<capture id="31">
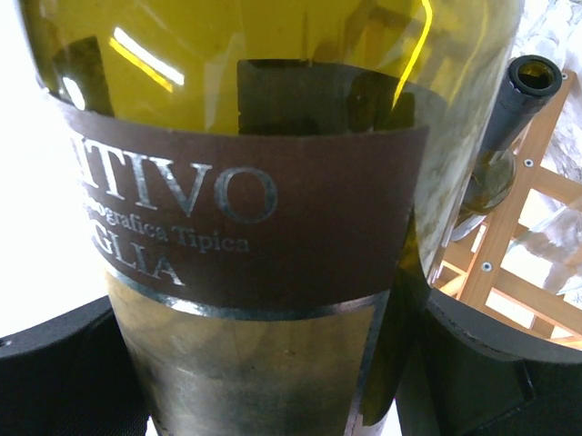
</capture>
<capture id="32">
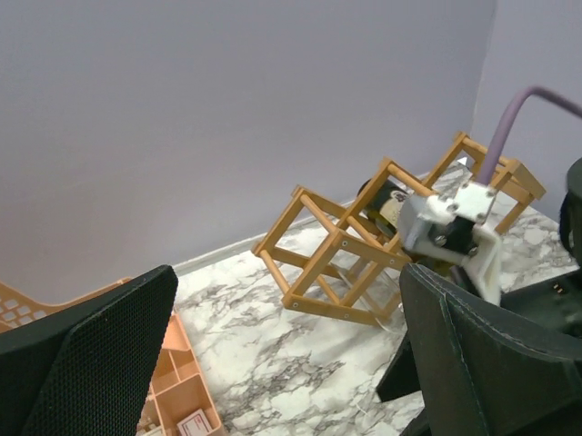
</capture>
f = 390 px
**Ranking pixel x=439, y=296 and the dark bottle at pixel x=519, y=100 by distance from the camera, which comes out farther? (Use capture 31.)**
Of pixel x=439, y=296 and the dark bottle at pixel x=519, y=100, the one farther from the camera is the dark bottle at pixel x=519, y=100.

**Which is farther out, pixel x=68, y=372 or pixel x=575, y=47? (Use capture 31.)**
Of pixel x=68, y=372 and pixel x=575, y=47, the more distant from the viewpoint is pixel x=575, y=47.

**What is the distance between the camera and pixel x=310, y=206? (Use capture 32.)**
Looking through the camera, pixel x=310, y=206 is about 54.5 cm away.

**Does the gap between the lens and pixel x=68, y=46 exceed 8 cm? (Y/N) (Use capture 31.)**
N

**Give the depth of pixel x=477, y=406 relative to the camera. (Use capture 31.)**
Pixel x=477, y=406 has a depth from the camera of 7.0 cm.

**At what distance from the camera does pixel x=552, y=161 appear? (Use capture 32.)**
Measured from the camera, pixel x=552, y=161 is 81.5 cm away.

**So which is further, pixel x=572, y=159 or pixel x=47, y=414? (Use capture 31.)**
For pixel x=572, y=159 versus pixel x=47, y=414, the deeper object is pixel x=572, y=159.

